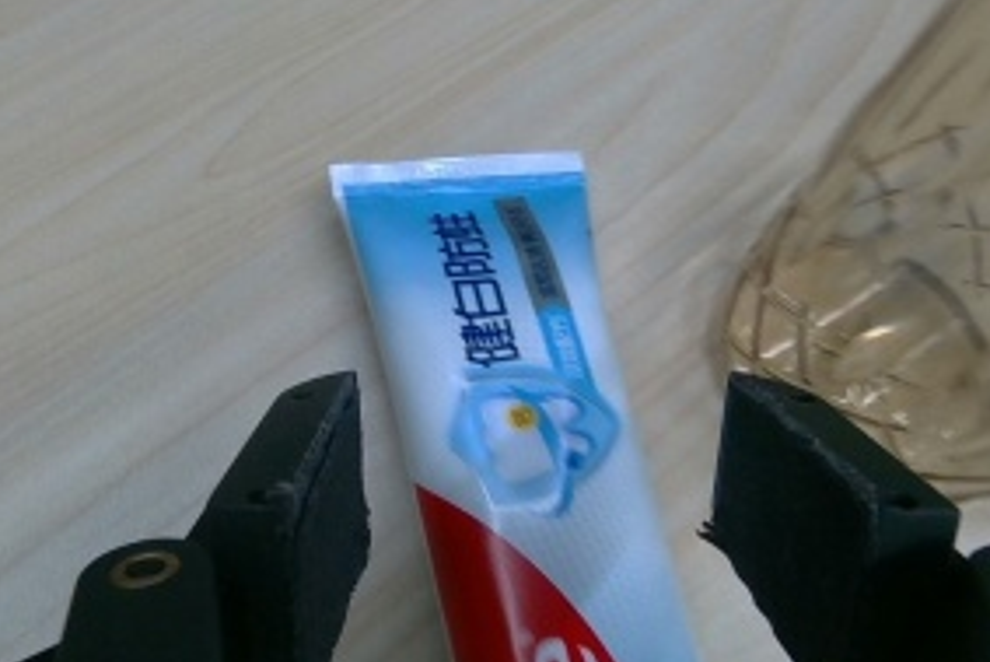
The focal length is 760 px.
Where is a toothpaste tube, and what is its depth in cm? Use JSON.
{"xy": [467, 229], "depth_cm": 16.0}
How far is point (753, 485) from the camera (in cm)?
9.3
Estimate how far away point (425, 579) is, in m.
0.148
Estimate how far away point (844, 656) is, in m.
0.074
